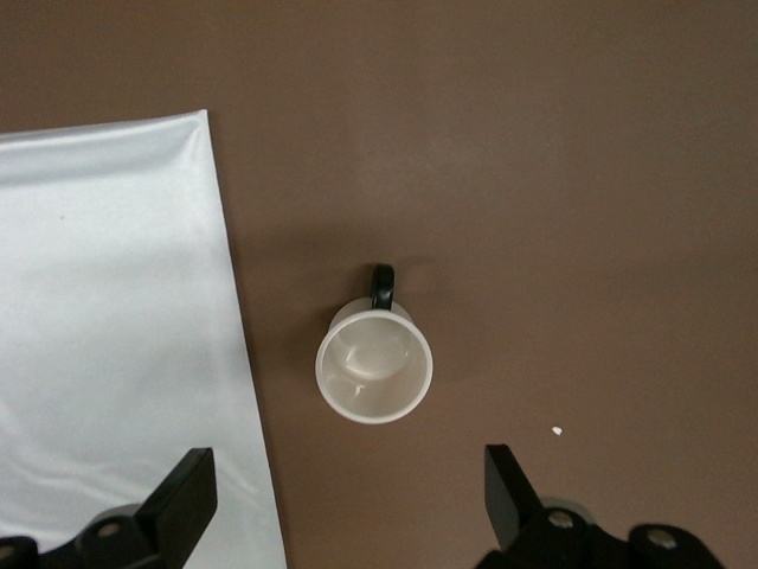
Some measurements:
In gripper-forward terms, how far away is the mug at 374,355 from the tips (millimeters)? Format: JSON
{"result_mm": 290}
